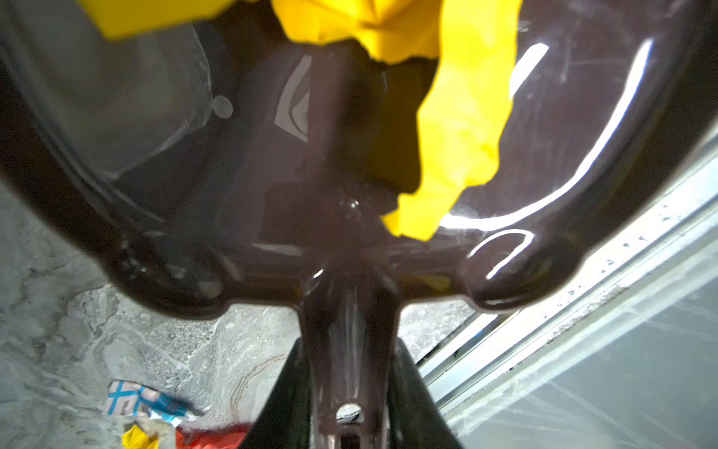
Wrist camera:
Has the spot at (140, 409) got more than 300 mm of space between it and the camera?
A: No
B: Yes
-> A: No
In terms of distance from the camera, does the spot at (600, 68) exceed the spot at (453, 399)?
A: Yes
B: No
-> B: No
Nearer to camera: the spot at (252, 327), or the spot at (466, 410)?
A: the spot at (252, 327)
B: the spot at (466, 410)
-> A: the spot at (252, 327)
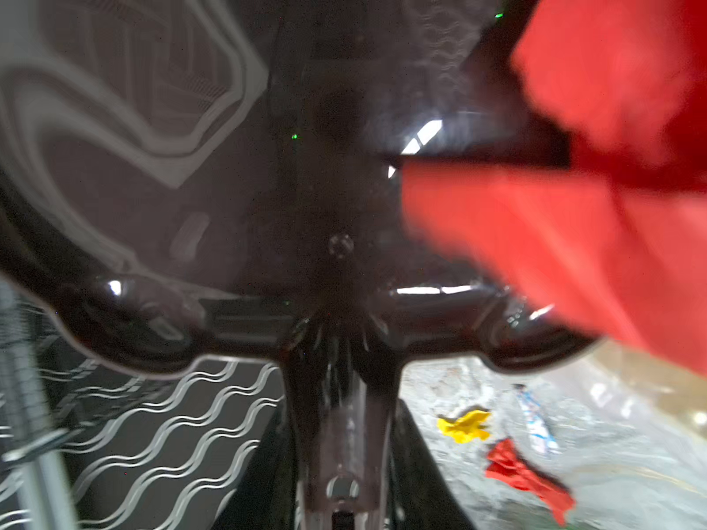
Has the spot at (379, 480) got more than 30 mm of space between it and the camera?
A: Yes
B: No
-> A: Yes
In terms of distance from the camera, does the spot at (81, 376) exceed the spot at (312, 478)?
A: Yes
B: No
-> A: Yes
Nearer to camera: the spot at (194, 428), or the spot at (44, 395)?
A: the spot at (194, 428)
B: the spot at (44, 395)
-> B: the spot at (44, 395)
